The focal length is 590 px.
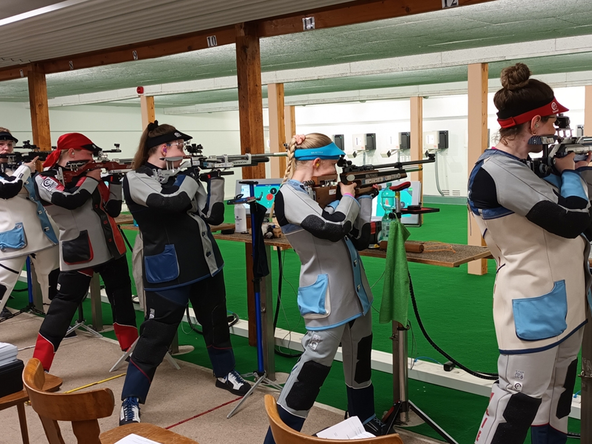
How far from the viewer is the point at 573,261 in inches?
85.4

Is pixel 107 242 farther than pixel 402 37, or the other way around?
pixel 402 37

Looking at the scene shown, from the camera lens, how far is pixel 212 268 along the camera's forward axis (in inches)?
144

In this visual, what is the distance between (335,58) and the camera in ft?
23.2

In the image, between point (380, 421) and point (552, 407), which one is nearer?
point (552, 407)

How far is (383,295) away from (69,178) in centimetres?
241

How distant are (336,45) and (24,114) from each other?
1079 cm

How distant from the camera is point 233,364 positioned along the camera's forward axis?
13.2 ft

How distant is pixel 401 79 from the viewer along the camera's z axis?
9559 mm

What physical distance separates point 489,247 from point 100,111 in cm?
1443

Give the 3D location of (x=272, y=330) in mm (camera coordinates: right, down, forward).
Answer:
(-160, 762, 4163)

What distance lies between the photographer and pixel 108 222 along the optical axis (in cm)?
433

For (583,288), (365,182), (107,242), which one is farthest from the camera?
(107,242)

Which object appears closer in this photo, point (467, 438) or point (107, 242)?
point (467, 438)

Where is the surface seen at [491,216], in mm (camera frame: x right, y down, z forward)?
(726, -22, 2177)

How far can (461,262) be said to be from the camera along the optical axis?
3080 millimetres

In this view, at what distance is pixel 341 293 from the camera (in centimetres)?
276

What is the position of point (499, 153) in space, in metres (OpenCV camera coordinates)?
(0.75, -0.25, 2.16)

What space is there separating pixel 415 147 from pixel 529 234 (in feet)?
29.4

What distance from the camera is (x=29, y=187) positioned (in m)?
4.81

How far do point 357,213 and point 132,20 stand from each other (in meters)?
2.63

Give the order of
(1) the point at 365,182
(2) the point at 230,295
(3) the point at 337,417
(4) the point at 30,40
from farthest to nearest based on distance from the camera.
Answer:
(2) the point at 230,295 > (4) the point at 30,40 > (3) the point at 337,417 > (1) the point at 365,182

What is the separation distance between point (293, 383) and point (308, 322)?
290 mm
